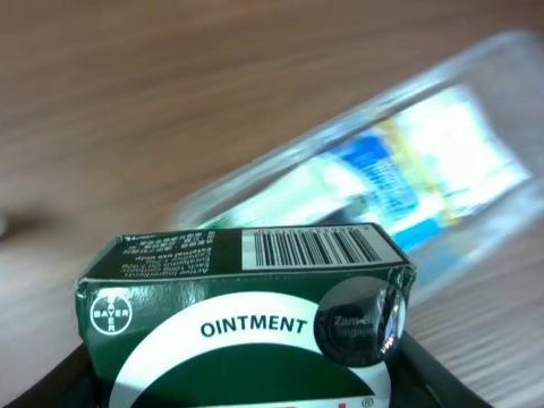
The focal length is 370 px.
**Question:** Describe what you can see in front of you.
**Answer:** A dark green and white box is in the foreground, between what look like dark gripper fingers at the bottom of the view. Behind it, a blurry clear plastic package with white, blue and yellow contents lies on a brown wood-grain surface.

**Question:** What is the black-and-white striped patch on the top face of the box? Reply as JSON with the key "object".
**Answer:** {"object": "barcode"}

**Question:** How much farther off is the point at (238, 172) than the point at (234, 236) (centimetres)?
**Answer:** about 25.8 centimetres

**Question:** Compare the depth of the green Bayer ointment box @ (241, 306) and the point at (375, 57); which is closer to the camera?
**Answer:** the green Bayer ointment box @ (241, 306)

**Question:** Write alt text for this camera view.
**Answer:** A boxed product held close to the camera above a wooden surface, with a blurred clear package behind it.

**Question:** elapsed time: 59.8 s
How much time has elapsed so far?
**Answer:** So far, 59.8 s have elapsed.

